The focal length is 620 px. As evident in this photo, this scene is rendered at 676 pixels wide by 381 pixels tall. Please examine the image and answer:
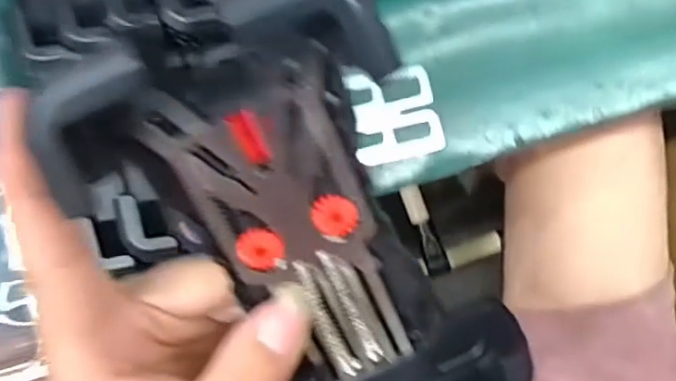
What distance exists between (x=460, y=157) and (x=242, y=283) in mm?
173

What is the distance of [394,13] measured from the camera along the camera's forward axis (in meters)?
0.321

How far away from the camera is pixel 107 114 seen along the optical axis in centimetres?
16.8

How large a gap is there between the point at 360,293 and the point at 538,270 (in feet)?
0.819

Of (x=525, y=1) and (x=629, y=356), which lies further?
(x=629, y=356)

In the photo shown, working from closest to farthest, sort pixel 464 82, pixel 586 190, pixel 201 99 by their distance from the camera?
pixel 201 99 → pixel 464 82 → pixel 586 190

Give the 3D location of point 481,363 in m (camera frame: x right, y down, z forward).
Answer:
(0.049, 0.059, 0.205)

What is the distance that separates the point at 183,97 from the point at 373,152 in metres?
0.167

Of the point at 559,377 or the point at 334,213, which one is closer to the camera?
the point at 334,213

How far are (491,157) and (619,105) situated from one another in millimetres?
76

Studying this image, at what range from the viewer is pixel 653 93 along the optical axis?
0.324m

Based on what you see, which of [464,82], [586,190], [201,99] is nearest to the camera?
[201,99]

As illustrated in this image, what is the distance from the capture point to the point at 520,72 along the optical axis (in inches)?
12.72

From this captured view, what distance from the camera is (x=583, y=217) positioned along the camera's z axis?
378 millimetres

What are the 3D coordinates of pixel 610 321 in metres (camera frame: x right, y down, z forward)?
(0.178, 0.085, 0.389)

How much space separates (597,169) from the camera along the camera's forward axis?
1.224ft

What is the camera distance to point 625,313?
38.9 cm

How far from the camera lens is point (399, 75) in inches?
12.77

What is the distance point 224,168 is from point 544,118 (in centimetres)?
20.9

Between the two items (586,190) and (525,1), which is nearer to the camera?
(525,1)

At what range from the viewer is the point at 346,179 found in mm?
178

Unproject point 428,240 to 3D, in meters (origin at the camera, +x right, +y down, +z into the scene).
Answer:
(0.130, 0.072, 0.873)

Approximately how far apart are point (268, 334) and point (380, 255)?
4.1cm
